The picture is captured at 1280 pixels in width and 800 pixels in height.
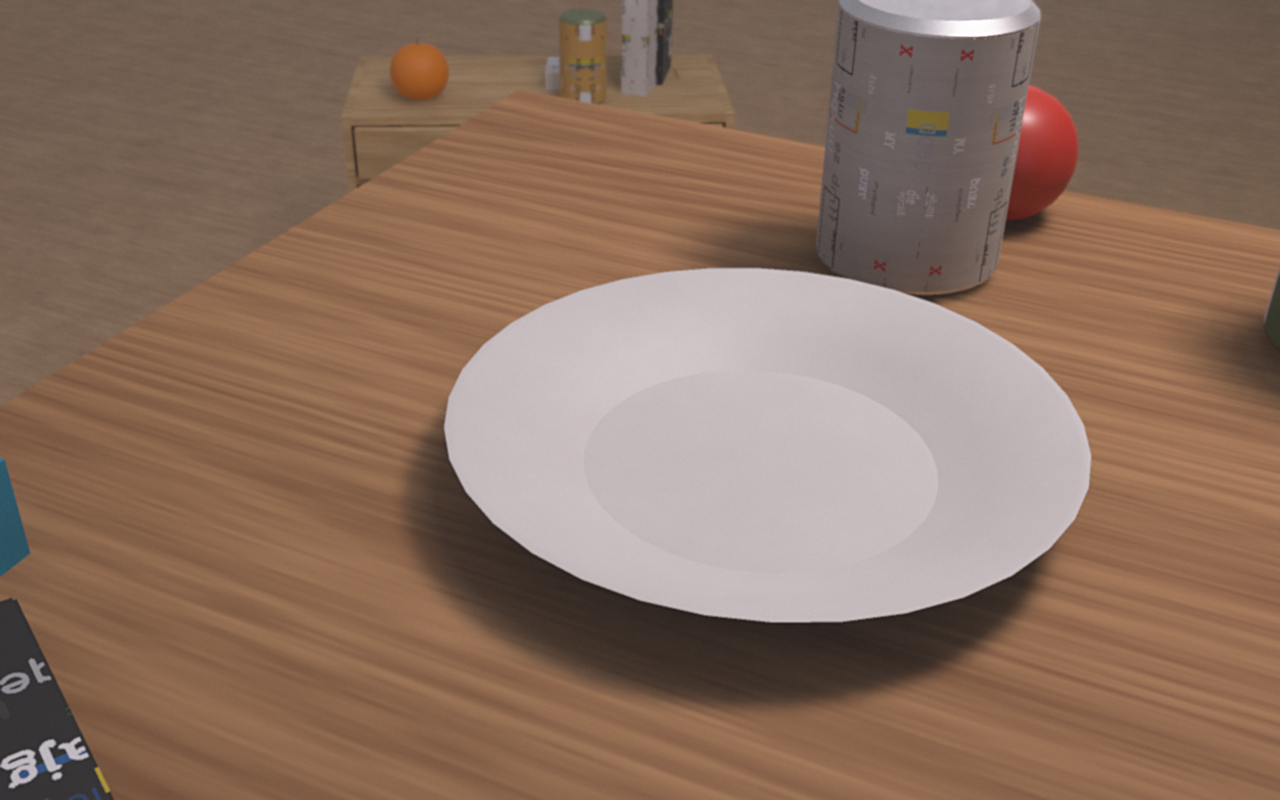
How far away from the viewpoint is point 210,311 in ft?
1.719

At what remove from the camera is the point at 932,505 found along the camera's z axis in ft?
1.379

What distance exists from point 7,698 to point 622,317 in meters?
0.239

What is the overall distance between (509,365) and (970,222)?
0.190m

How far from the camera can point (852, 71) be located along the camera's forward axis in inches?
20.08

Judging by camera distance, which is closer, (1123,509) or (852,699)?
(852,699)

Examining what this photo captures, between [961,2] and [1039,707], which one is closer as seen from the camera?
[1039,707]

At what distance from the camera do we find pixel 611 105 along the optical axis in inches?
76.62

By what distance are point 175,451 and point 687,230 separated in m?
0.243

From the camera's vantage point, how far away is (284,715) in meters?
0.347

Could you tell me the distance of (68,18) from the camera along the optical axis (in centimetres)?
370.5

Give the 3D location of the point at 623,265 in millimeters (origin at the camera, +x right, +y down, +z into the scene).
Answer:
(-7, -55, 563)

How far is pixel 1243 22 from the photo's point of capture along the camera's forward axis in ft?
12.701

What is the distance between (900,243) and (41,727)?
343 millimetres

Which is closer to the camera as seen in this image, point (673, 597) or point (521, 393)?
point (673, 597)

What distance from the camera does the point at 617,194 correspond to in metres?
0.623

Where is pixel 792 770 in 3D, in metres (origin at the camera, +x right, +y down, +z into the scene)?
(0.037, 0.090, 0.334)

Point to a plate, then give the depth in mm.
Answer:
(767, 445), 446 mm
